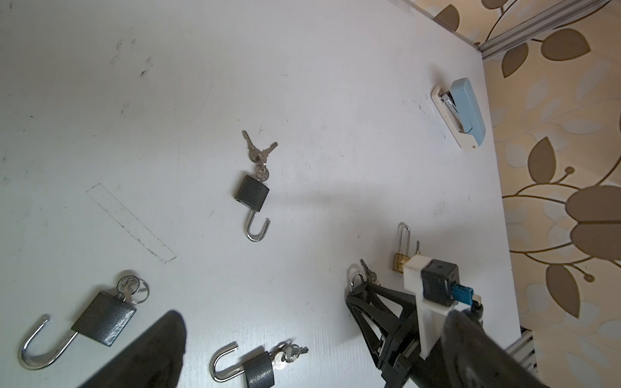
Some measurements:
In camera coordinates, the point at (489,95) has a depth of 75 cm.
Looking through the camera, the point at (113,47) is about 24 cm away.
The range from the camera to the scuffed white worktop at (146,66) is 26 cm.
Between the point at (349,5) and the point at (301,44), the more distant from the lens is the point at (349,5).
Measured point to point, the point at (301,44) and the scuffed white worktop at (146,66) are 20 cm apart.
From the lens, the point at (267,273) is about 30 cm away.
